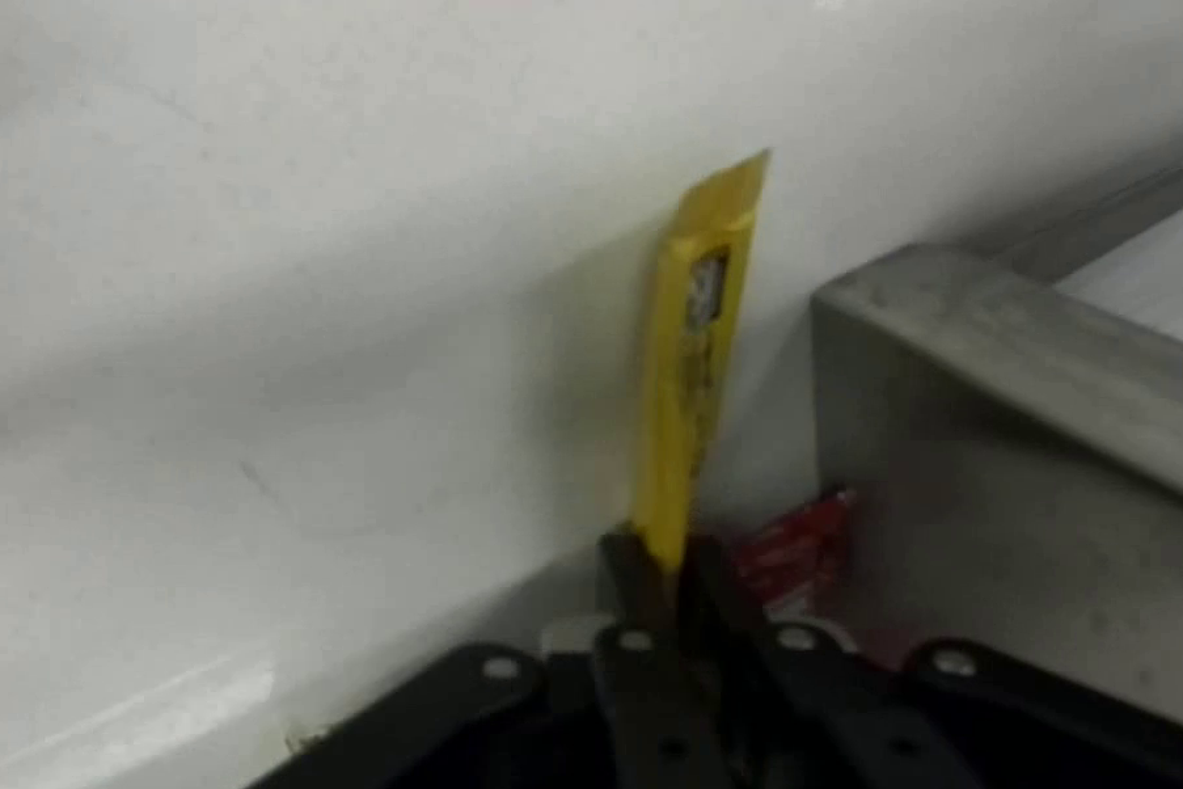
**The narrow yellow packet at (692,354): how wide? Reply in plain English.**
The span of the narrow yellow packet at (692,354) from edge to edge is 0.6 in.

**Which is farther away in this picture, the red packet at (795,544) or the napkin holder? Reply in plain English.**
For the red packet at (795,544) versus the napkin holder, the deeper object is the red packet.

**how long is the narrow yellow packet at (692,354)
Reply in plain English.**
The longest measurement of the narrow yellow packet at (692,354) is around 2.4 in.

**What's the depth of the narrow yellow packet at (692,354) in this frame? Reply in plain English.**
From the viewpoint of this photo, the narrow yellow packet at (692,354) is 5.9 in away.

